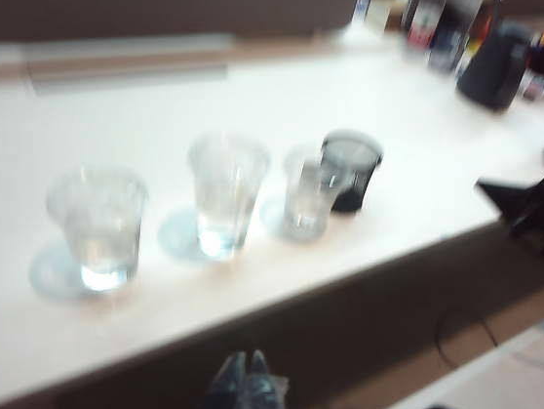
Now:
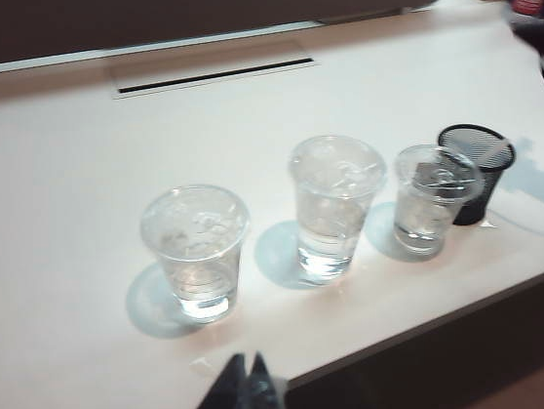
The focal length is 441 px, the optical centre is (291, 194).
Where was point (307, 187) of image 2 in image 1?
[204, 175]
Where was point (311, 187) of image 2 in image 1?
[207, 175]
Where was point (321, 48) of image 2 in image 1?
[237, 62]
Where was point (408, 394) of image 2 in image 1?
[311, 384]
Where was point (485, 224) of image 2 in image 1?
[359, 218]
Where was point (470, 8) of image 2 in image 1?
[372, 37]
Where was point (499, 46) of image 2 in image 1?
[393, 72]
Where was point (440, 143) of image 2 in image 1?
[323, 147]
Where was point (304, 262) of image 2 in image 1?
[201, 241]
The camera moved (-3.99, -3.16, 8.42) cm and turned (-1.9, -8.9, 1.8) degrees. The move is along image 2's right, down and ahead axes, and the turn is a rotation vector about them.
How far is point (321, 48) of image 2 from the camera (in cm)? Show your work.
In image 1: (237, 62)
Lens distortion: small
With the camera's turn undone = (237, 62) rotated by (1.9, 8.9, -1.8) degrees = (301, 48)
Shift in x = 301 − 321 = -20 px
Pixels from centre = 301 − 291 = 10 px
Depth = (focal length × move right − pixels from centre × move ahead) / shift = (441 × (-3.99) − 10 × 8.42) / (-20) = (-1759.59 − 84.2) / (-20) = -1843.79 / (-20) = 92.2 cm
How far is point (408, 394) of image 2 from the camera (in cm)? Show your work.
In image 1: (311, 384)
Lens distortion: small
With the camera's turn undone = (311, 384) rotated by (1.9, 8.9, -1.8) degrees = (386, 369)
Shift in y = 369 − 394 = -25 px
Pixels from centre = 369 − 194 = 175 px
Depth = (focal length × move down − pixels from centre × move ahead) / shift = (441 × (-3.16) − 175 × 8.42) / (-25) = (-1393.56 − 1473.5) / (-25) = -2867.06 / (-25) = 114.7 cm
